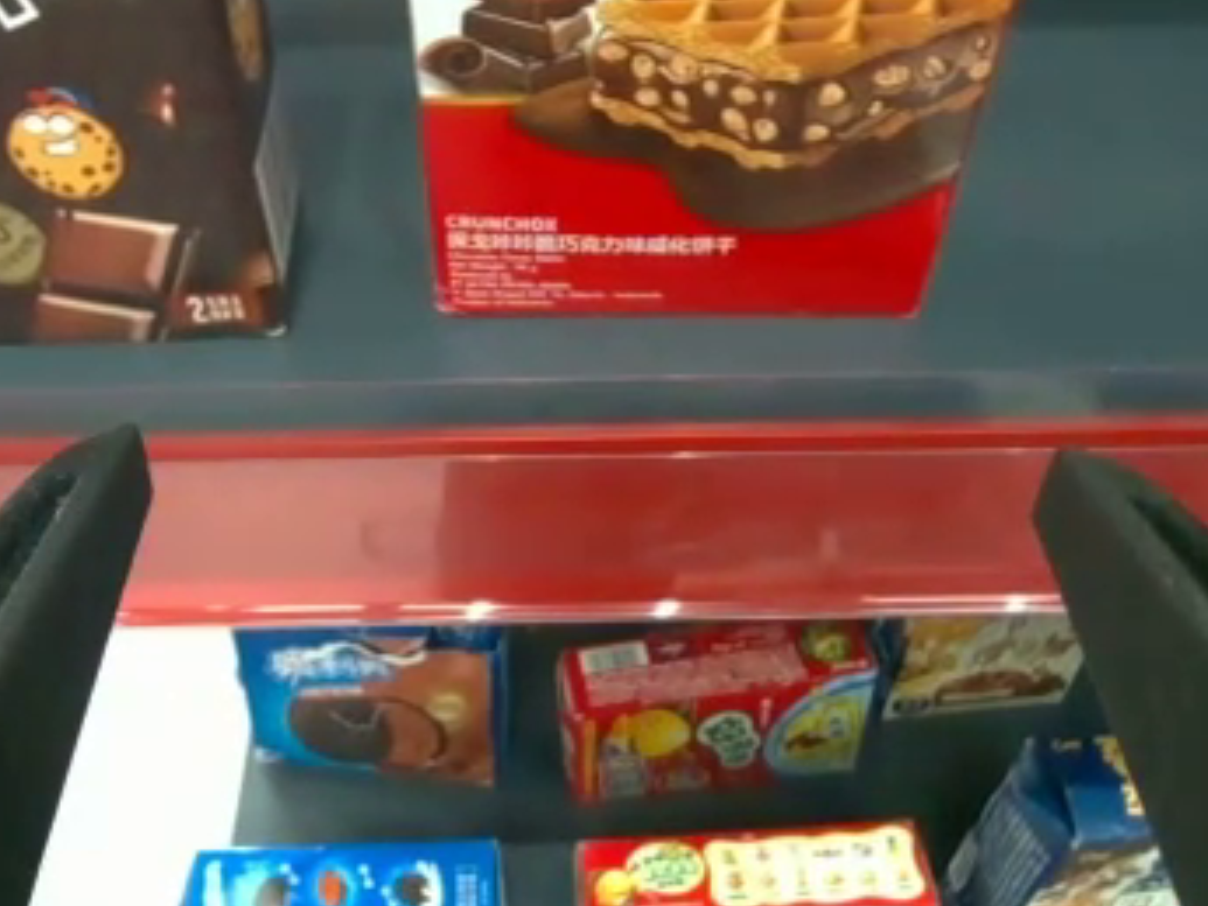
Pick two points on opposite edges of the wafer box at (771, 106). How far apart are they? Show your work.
Real size ≈ 8.9 cm
Endpoints: (425, 106), (982, 106)
Size in the image = 982 - 425 = 557 px
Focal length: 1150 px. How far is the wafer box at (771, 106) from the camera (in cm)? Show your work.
Depth = focal length * real size / size in the image = 1150 * 8.9 / 557 = 18.4 cm
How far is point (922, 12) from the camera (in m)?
0.171
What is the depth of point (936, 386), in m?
0.208
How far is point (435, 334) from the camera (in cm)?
21.5
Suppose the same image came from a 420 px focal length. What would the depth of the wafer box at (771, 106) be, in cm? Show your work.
Depth = focal length * real size / size in the image = 420 * 8.9 / 557 = 6.7 cm
